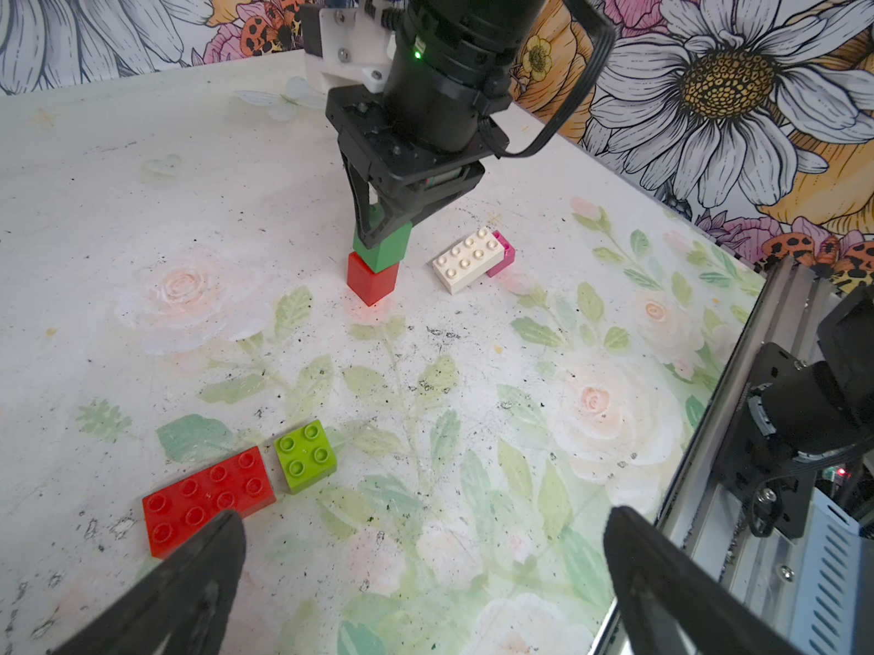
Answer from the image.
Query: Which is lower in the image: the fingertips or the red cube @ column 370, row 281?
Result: the fingertips
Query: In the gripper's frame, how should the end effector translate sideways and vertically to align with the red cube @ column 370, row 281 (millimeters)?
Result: 50 mm to the left, 25 mm down
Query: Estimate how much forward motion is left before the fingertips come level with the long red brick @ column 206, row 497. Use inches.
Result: 3.4 in
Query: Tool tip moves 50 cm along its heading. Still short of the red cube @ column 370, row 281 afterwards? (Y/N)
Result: N
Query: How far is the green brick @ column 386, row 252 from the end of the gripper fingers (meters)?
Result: 0.224 m
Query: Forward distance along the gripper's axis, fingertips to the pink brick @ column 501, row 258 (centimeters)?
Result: 28.6 cm
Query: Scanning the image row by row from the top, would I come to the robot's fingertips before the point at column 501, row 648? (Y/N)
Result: Y
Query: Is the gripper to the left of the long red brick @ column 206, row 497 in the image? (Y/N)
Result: N
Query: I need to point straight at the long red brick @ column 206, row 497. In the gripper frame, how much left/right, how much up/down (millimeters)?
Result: 129 mm to the left, 94 mm down
